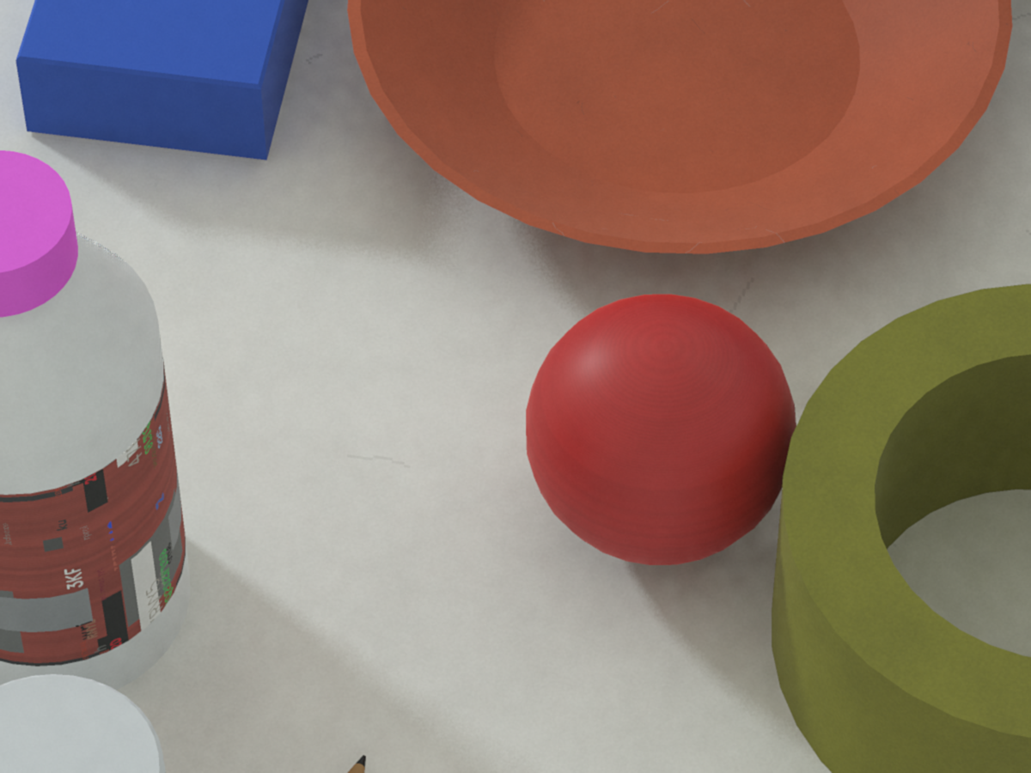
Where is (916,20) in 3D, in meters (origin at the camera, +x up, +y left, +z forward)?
(0.085, -0.093, 0.907)

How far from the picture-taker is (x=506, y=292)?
87.2 centimetres

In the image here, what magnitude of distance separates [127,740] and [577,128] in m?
0.23

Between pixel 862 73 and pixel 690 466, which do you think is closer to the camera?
pixel 690 466

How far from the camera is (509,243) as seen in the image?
88.1 centimetres

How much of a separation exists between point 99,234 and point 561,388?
0.14m

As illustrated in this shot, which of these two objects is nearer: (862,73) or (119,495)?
(119,495)

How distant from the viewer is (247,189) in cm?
89.1

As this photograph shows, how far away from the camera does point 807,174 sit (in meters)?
0.88

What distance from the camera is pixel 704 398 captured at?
2.581ft

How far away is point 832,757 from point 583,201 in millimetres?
151

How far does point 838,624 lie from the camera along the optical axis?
76.0 cm

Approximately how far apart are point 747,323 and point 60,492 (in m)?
0.19

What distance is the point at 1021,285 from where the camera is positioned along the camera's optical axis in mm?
811

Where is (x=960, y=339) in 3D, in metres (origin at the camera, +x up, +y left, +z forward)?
(0.010, -0.092, 0.803)

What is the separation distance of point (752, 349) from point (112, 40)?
0.18 m

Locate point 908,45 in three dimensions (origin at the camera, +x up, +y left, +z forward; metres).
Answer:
(0.079, -0.091, 0.904)

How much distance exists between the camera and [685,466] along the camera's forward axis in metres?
0.79

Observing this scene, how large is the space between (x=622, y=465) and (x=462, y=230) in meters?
0.11

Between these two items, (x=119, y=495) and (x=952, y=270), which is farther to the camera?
(x=952, y=270)

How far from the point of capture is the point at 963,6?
2.951 ft
